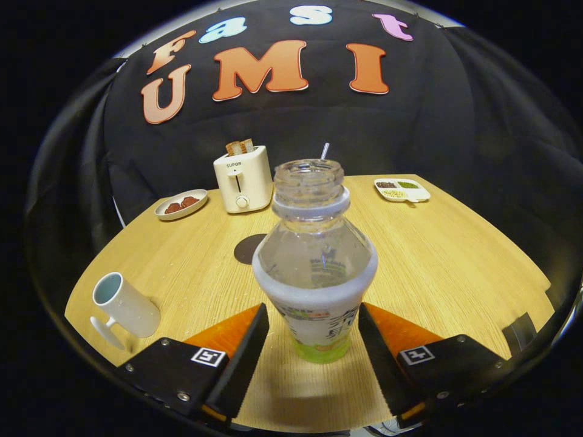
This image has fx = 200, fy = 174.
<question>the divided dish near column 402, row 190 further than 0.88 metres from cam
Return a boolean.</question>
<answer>false</answer>
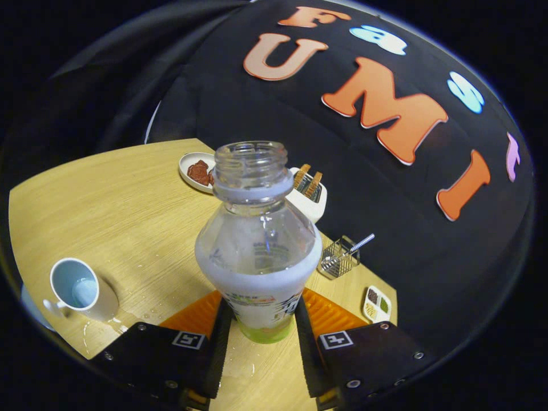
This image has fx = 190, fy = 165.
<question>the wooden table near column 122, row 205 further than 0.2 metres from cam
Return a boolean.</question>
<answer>true</answer>
